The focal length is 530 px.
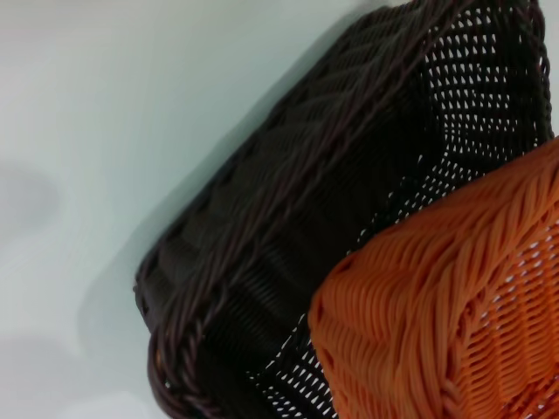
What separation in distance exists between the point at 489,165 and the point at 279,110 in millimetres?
164

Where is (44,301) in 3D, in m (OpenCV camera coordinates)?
(-0.117, 0.044, 0.259)

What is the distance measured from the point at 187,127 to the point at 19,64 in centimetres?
8.4

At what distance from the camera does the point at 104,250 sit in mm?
272

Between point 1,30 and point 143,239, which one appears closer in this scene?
point 1,30

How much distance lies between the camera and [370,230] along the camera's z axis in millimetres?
384

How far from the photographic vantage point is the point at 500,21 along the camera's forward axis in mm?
310

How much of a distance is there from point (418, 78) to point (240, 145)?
13.9 cm

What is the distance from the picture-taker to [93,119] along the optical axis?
24.9 cm

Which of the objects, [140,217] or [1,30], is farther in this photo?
[140,217]

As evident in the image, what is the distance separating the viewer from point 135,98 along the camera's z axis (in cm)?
25.9

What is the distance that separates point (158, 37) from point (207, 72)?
0.032 metres

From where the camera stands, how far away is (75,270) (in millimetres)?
265

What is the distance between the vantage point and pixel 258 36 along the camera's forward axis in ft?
0.953

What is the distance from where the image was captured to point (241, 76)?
0.292 meters

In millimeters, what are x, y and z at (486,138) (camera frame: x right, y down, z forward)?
(138, -50, 366)

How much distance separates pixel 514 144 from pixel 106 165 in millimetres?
260

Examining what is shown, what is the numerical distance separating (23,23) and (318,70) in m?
0.152

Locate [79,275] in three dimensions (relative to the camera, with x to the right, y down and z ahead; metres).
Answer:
(-0.103, 0.032, 0.267)

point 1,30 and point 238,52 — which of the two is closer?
point 1,30

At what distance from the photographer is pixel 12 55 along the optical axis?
0.221 meters
